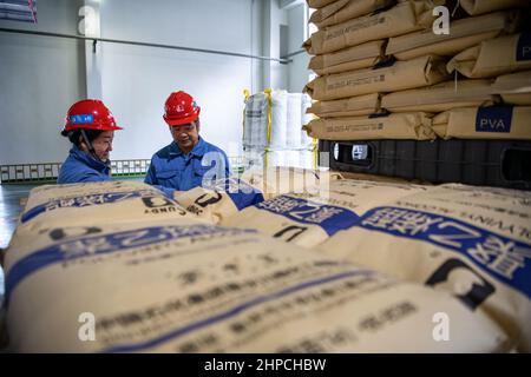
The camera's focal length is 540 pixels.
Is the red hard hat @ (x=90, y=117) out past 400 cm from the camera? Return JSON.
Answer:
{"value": false}
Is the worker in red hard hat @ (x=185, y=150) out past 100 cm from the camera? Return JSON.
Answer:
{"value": true}
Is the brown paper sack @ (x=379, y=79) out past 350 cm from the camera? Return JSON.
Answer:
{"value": false}
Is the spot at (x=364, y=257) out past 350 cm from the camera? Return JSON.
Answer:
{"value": false}
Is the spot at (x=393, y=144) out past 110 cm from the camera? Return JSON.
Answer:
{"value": true}
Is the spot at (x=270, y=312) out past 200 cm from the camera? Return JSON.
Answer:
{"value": false}
